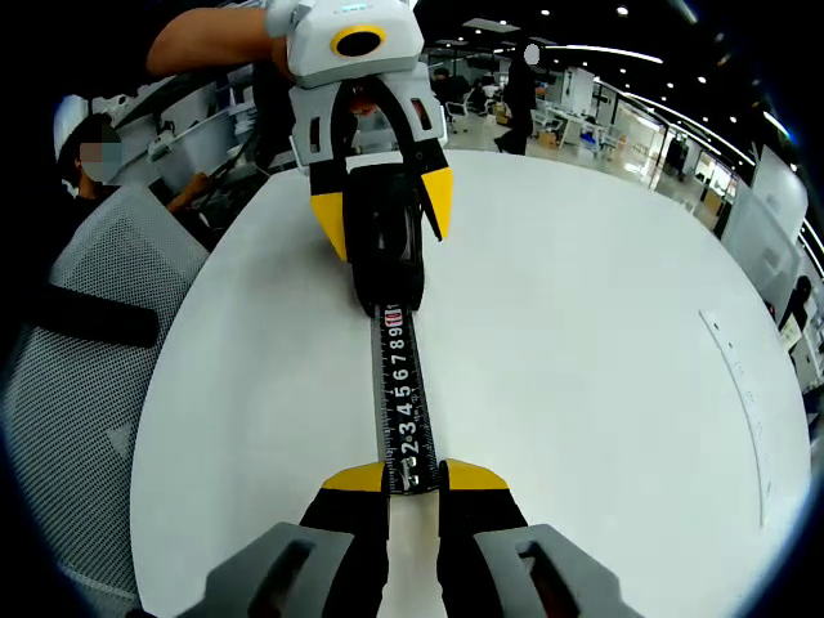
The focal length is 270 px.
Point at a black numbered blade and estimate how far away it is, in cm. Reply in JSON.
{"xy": [410, 456], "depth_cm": 11.6}
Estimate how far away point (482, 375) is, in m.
0.163
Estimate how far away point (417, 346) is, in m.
0.177
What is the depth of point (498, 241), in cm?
24.9
